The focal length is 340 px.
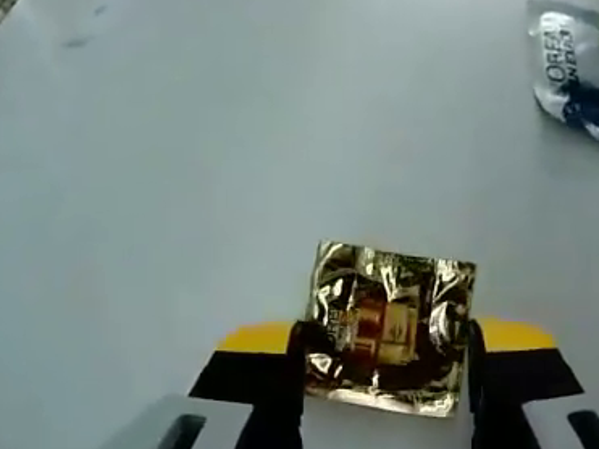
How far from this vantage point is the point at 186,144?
17.4cm

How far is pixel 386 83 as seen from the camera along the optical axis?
15.7 cm

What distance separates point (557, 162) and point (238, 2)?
8.96 inches

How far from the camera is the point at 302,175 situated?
0.15 metres

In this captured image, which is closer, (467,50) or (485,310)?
(485,310)

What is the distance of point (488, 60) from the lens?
147 mm

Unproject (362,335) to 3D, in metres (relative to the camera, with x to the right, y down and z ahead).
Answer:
(0.022, 0.042, 0.122)

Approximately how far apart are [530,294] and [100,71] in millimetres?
312

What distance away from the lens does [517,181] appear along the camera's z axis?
12.8 centimetres

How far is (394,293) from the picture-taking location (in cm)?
12.4

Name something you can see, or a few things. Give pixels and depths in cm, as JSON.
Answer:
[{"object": "gold sachet", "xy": [389, 327], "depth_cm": 12.0}, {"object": "table", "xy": [230, 70], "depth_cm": 18.3}]

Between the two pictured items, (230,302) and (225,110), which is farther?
(225,110)

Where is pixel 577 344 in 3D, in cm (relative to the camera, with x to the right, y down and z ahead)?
(11.1, 5.7, 10.2)

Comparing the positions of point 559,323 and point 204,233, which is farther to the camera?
point 204,233

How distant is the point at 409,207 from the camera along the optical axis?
0.450ft

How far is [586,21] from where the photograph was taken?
136mm

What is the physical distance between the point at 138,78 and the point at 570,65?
0.906ft

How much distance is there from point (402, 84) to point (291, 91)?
0.06 metres
